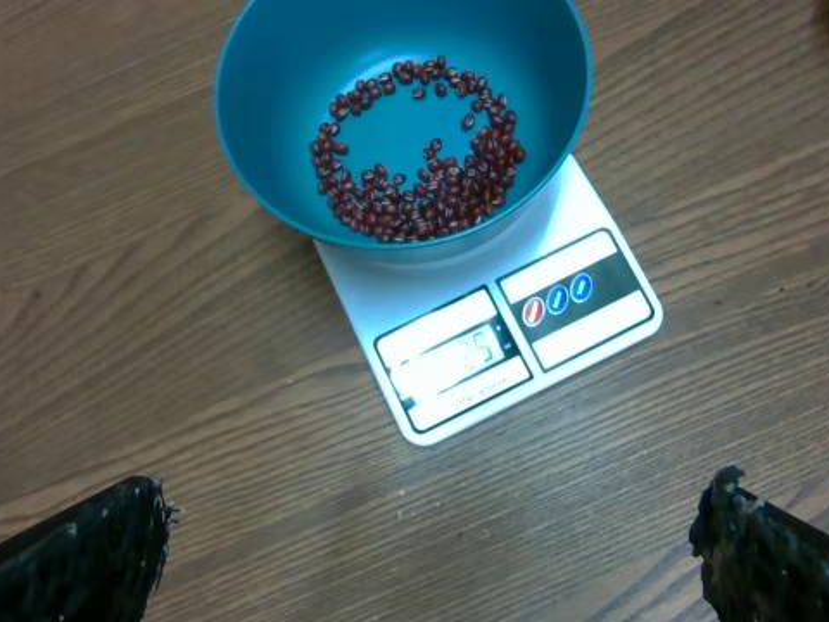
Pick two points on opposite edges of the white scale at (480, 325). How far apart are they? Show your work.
True size ≈ 15.2 cm
Edges: (363, 350), (616, 223)
Size in pixels = √((616 − 363)² + (350 − 223)²) = 283 px
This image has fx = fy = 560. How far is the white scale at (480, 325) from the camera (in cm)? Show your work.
Depth = focal length × true size / size in pixels = 560 × 15.2 / 283 = 30.1 cm
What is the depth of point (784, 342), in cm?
30.1
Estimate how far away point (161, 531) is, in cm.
9.7
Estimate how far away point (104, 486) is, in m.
0.307
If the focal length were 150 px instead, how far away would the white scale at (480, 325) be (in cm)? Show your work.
Depth = focal length × true size / size in pixels = 150 × 15.2 / 283 = 8.1 cm
